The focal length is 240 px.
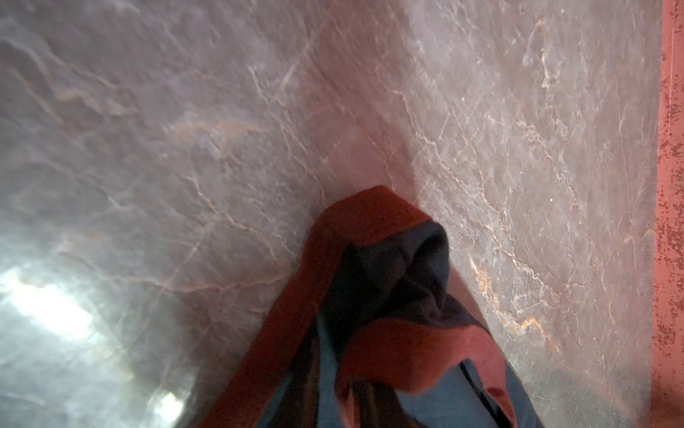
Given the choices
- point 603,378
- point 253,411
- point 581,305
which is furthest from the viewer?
point 603,378

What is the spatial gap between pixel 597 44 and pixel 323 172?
233mm

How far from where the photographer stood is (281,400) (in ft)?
0.212

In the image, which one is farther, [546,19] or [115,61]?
[546,19]

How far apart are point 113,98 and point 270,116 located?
0.131 feet

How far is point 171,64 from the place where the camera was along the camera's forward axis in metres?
0.067

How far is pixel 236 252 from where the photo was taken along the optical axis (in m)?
0.082

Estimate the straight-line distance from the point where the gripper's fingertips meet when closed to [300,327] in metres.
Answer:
0.018

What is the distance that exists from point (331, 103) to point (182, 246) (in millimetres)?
68

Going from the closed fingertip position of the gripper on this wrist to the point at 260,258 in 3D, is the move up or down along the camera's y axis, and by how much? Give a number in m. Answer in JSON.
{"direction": "up", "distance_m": 0.036}

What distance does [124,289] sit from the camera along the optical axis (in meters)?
0.069

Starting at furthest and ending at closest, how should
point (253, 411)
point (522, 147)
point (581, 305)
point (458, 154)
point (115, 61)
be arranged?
1. point (581, 305)
2. point (522, 147)
3. point (458, 154)
4. point (253, 411)
5. point (115, 61)

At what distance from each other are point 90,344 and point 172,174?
5.0 cm

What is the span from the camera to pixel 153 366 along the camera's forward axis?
0.075m

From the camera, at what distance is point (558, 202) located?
18.3 centimetres

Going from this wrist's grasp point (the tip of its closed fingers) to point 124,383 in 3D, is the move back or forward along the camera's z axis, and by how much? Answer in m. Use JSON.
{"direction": "back", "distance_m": 0.022}

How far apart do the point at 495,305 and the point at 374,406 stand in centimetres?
14.0

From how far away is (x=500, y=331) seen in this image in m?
0.172

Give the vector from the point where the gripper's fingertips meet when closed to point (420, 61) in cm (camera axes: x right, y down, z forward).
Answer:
(3.6, -11.3, 1.1)

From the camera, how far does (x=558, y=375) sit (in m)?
0.236

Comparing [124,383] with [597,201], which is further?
[597,201]

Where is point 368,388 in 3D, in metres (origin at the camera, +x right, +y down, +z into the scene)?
(0.008, 0.047, 0.068)

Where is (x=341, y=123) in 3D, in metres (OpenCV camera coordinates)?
(0.000, -0.032, 0.092)

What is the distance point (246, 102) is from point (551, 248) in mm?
234

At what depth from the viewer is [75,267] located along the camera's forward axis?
6.4 centimetres

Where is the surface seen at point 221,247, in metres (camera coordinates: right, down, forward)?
(-0.039, 0.011, 0.079)

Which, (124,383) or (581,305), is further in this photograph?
(581,305)
